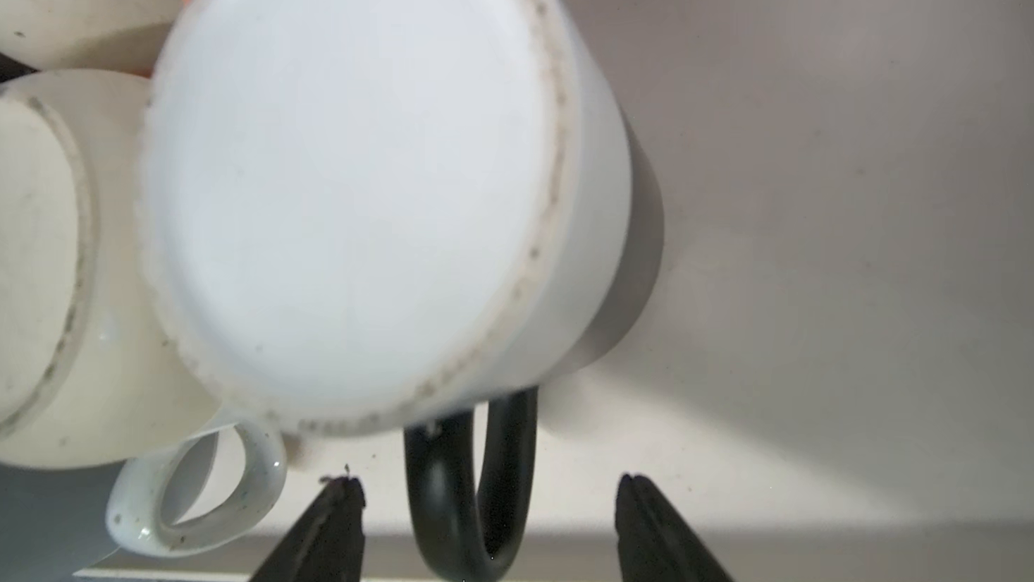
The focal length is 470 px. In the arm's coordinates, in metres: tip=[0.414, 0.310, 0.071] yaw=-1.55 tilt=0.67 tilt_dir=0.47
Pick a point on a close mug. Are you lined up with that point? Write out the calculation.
Close mug: at (403, 237)
Where the gripper would land if lowered vertically: (483, 500)
Gap right in the image ≈ 0.006 m, after correcting for the viewing angle (in raw pixels, the point is left of the landing spot)
Gap up in the image ≈ 0.045 m
Image right, in the arm's axes = (cos(yaw), sin(yaw)) = (cos(-1.55), sin(-1.55)) = (0.021, -1.000)
Image up, in the arm's axes = (-sin(yaw), cos(yaw)) = (1.000, 0.021)
Move = gap right * image right + gap up * image up = 0.006 * (0.021, -1.000) + 0.045 * (1.000, 0.021) = (0.045, -0.005) m
Goal = tip + move = (0.414, 0.310) + (0.045, -0.005) = (0.459, 0.305) m
Length of the move = sqrt(0.045^2 + (-0.005)^2) = 0.045 m
Lined up (within 0.02 m)? 0.045 >= 0.02, so no
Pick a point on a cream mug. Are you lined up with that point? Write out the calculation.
Cream mug: at (41, 372)
Where the gripper would land if lowered vertically: (483, 500)
Gap right in the image ≈ -0.073 m
Gap up in the image ≈ 0.026 m
Image right, in the arm's axes = (cos(yaw), sin(yaw)) = (cos(-1.55), sin(-1.55)) = (0.021, -1.000)
Image up, in the arm's axes = (-sin(yaw), cos(yaw)) = (1.000, 0.021)
Move = gap right * image right + gap up * image up = -0.073 * (0.021, -1.000) + 0.026 * (1.000, 0.021) = (0.024, 0.074) m
Goal = tip + move = (0.414, 0.310) + (0.024, 0.074) = (0.438, 0.384) m
Length of the move = sqrt(0.024^2 + 0.074^2) = 0.078 m
Lined up (within 0.02 m)? 0.078 >= 0.02, so no
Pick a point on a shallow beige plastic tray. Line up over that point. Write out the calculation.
Shallow beige plastic tray: at (887, 386)
Where the gripper would land if lowered vertically: (483, 500)
Gap right in the image ≈ 0.090 m
Gap up in the image ≈ 0.016 m
Image right, in the arm's axes = (cos(yaw), sin(yaw)) = (cos(-1.55), sin(-1.55)) = (0.021, -1.000)
Image up, in the arm's axes = (-sin(yaw), cos(yaw)) = (1.000, 0.021)
Move = gap right * image right + gap up * image up = 0.090 * (0.021, -1.000) + 0.016 * (1.000, 0.021) = (0.018, -0.090) m
Goal = tip + move = (0.414, 0.310) + (0.018, -0.090) = (0.432, 0.220) m
Length of the move = sqrt(0.018^2 + (-0.090)^2) = 0.092 m
Already lined up (within 0.02 m)? 0.092 >= 0.02, so no
